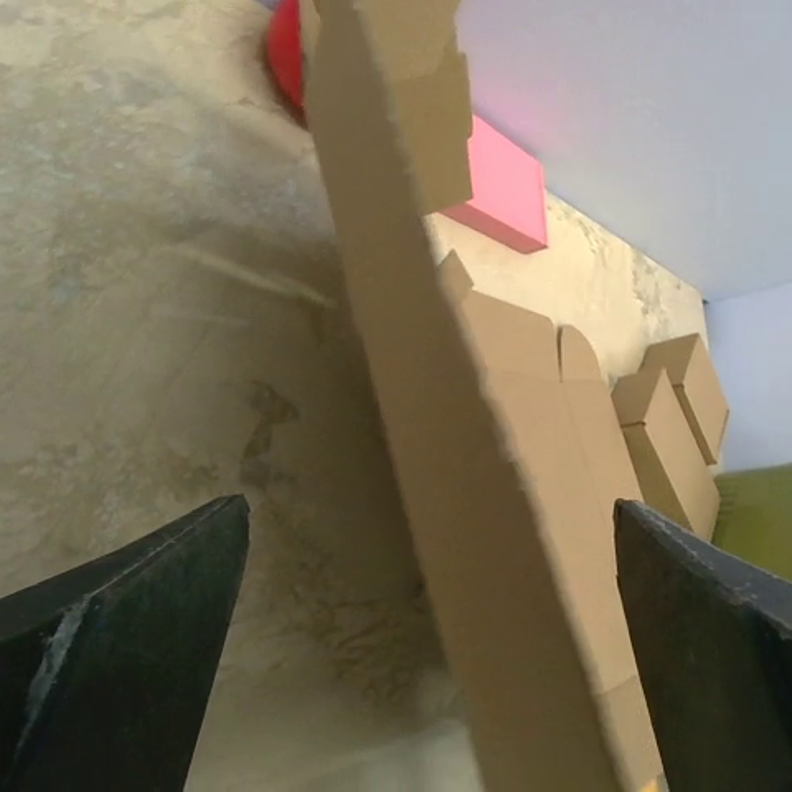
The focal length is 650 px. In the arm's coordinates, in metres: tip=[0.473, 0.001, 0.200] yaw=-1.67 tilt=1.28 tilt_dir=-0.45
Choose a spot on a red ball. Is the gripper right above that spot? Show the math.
Red ball: at (284, 28)
Where the gripper would land: (94, 539)
Error right in the image ≈ 0.044 m
Error up in the image ≈ 0.277 m
Image right, in the arm's axes = (cos(yaw), sin(yaw)) = (cos(-1.67), sin(-1.67)) = (-0.099, -0.995)
Image up, in the arm's axes = (-sin(yaw), cos(yaw)) = (0.995, -0.099)
Move = error right × image right + error up × image up = 0.044 × (-0.099, -0.995) + 0.277 × (0.995, -0.099) = (0.271, -0.071) m
New position = tip + move = (0.473, 0.001) + (0.271, -0.071) = (0.744, -0.070) m
Length of the move = √(0.271² + (-0.071)²) = 0.280 m
Lined up (within 0.02 m)? 0.280 ≥ 0.02, so no
